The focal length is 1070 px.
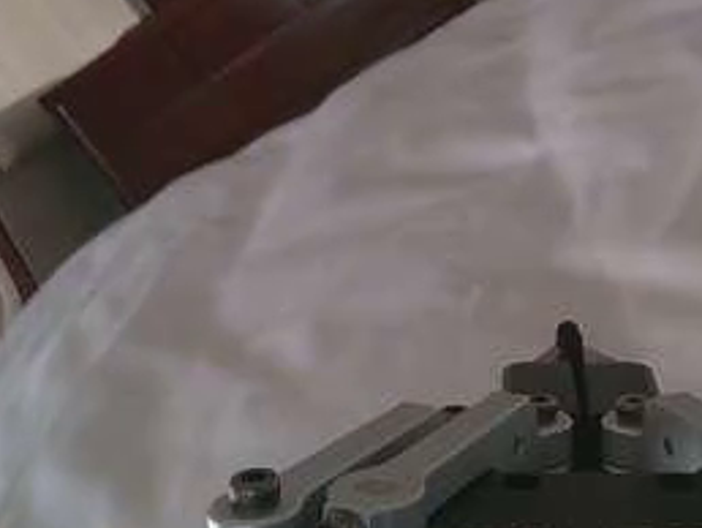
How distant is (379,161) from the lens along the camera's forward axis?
87.7 centimetres

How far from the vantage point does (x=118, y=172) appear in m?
3.146

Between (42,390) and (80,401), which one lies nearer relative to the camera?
(80,401)

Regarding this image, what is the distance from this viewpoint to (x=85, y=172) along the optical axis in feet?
10.858

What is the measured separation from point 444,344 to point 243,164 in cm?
86.4

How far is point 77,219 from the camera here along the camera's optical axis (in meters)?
3.232

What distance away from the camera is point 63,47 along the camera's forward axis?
3486mm

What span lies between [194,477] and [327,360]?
86mm

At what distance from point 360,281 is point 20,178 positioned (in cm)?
254.4

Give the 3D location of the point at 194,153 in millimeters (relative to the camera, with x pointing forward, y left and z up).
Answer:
(3100, 432, 317)

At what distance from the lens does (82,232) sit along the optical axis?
3227 mm

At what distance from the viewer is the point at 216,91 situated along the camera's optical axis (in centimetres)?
302.8

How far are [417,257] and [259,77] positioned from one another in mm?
2447

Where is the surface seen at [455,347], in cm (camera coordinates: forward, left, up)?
(49.6, -4.9, -3.8)

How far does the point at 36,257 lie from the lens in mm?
3021

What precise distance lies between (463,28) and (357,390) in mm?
824

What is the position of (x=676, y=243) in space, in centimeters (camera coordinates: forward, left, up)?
(43.5, -13.6, 0.8)

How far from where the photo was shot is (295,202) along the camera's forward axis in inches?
36.90

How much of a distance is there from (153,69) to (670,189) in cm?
268.7
